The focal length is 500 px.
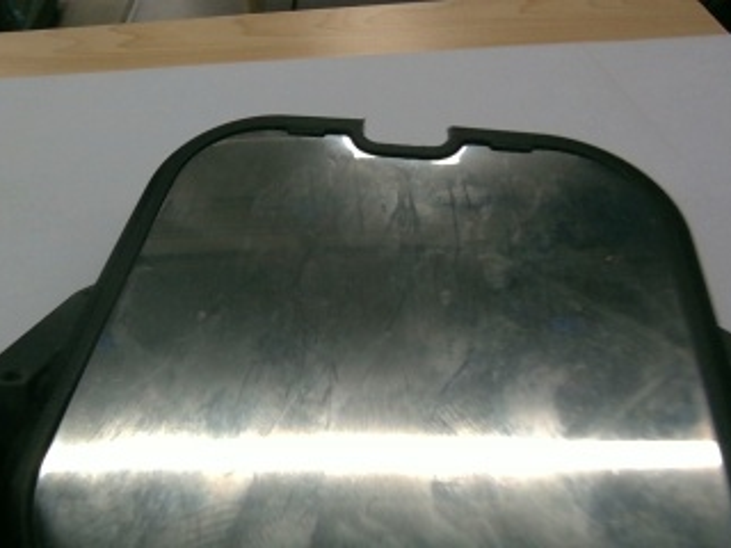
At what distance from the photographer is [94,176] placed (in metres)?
0.193

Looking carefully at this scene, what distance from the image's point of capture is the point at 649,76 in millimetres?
229

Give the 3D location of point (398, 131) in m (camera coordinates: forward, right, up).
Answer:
(0.209, 0.013, 0.059)

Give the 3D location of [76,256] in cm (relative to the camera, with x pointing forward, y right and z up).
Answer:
(17.0, -10.4, 0.6)

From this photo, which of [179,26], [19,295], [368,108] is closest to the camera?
[19,295]

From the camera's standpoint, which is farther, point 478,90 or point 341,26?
point 341,26

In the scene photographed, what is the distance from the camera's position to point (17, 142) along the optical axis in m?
0.204

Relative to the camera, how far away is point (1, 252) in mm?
170

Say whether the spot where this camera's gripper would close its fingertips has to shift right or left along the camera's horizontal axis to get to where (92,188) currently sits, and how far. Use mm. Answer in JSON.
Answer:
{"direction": "left", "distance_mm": 107}

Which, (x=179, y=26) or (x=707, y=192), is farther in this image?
(x=179, y=26)

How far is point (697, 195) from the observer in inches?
7.41

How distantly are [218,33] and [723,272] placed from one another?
273mm

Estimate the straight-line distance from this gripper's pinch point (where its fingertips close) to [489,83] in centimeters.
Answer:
15.8

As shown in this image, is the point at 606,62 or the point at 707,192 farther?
the point at 606,62

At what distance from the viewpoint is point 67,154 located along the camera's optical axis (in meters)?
0.200

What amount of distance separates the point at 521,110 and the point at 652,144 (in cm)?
5.1

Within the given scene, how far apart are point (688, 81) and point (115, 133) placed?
249 mm

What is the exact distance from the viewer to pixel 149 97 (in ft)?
0.732

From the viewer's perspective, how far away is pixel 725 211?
0.603ft

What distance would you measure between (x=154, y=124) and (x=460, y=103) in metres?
0.135

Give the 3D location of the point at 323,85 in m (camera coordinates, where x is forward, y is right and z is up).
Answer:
(0.228, -0.020, 0.087)

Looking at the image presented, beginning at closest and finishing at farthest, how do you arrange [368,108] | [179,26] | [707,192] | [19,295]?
[19,295]
[707,192]
[368,108]
[179,26]

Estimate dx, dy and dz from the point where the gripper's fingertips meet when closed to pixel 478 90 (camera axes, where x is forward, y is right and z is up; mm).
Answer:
(112, 52, 88)

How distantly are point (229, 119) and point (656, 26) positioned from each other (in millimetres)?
250

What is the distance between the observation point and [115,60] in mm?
269

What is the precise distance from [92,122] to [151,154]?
4.0 centimetres
